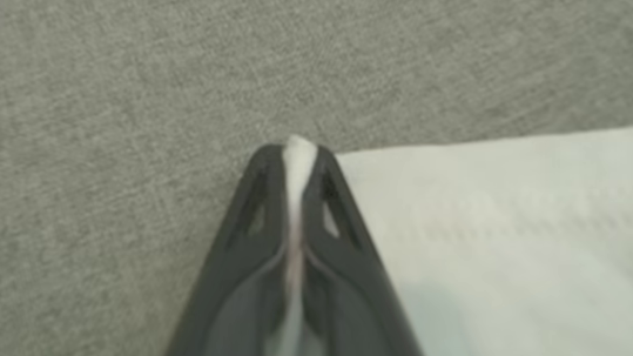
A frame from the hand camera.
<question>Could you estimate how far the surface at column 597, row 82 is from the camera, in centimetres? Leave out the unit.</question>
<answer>10.8</answer>
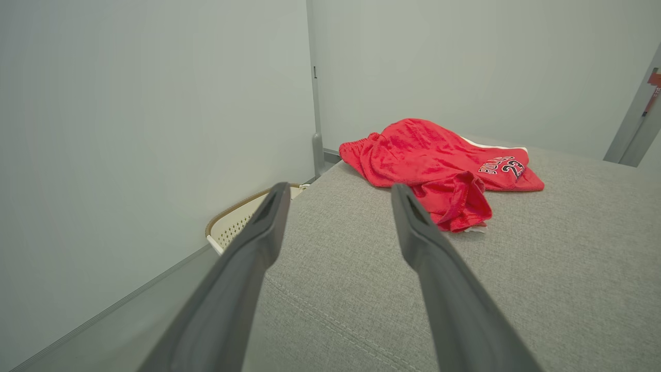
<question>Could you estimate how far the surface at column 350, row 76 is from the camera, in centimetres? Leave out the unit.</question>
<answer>95.4</answer>
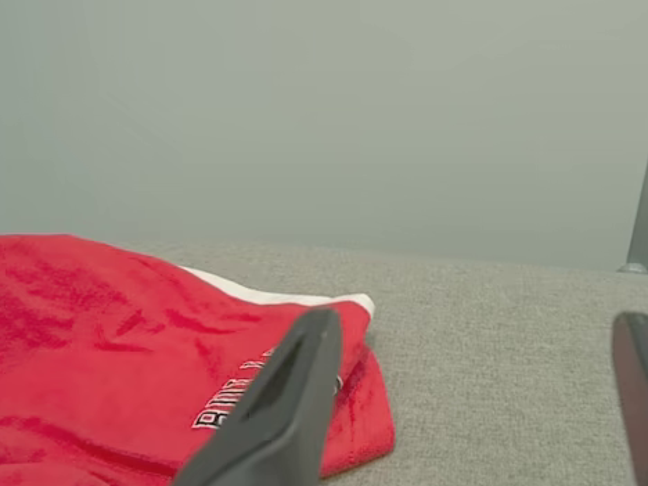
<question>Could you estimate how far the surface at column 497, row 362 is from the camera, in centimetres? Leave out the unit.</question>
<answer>33.0</answer>
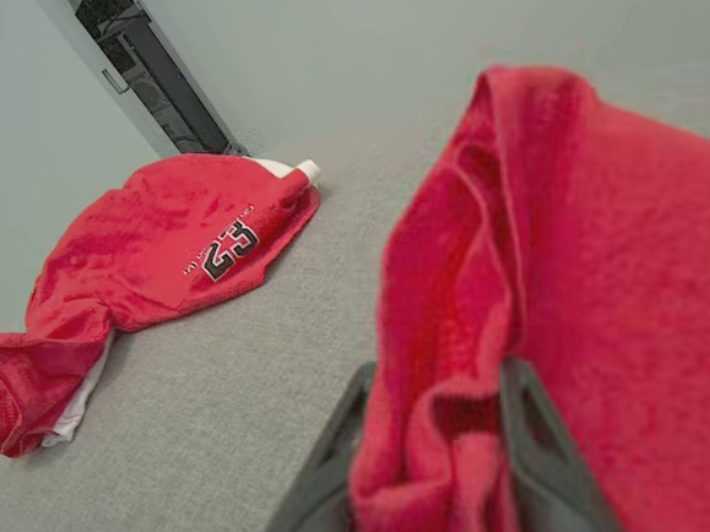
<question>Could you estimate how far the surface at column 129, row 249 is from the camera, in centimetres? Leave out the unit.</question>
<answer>50.7</answer>
